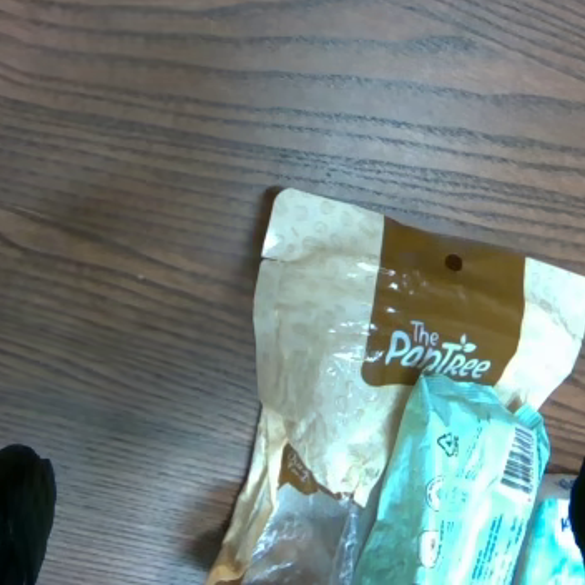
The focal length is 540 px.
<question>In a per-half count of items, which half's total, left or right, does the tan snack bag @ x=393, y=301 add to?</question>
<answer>right</answer>
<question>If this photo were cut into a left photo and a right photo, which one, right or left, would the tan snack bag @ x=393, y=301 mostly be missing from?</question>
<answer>left</answer>
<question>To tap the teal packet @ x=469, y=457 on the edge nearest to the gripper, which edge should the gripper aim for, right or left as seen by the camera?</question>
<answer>left</answer>
